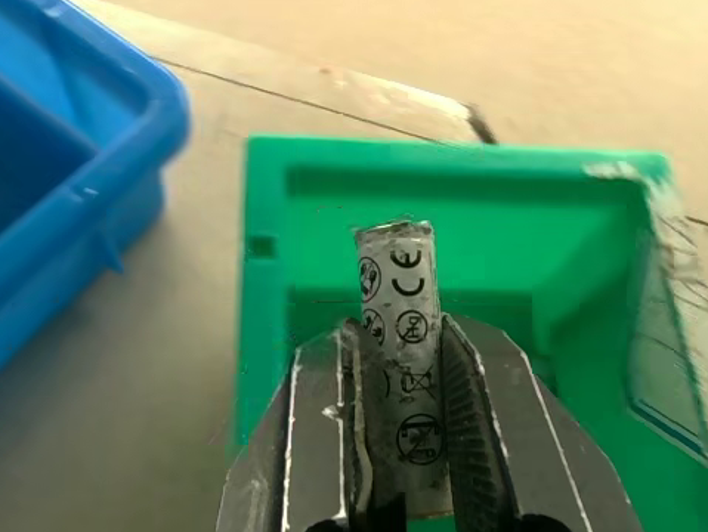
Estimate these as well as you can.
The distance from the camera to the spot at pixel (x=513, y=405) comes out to 68 mm.
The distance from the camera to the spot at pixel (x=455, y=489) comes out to 80 mm.
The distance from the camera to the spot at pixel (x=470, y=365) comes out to 76 mm.
